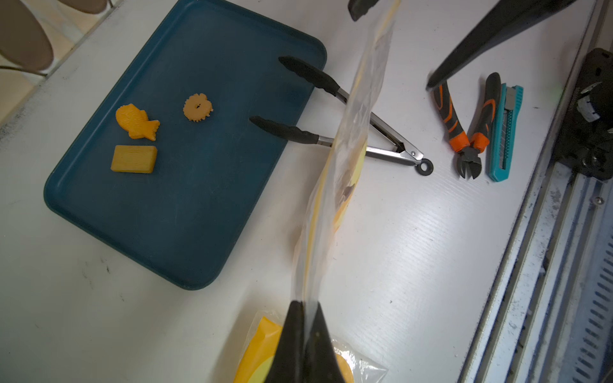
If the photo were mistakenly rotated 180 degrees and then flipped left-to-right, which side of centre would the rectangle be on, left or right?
left
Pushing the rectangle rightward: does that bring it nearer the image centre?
yes
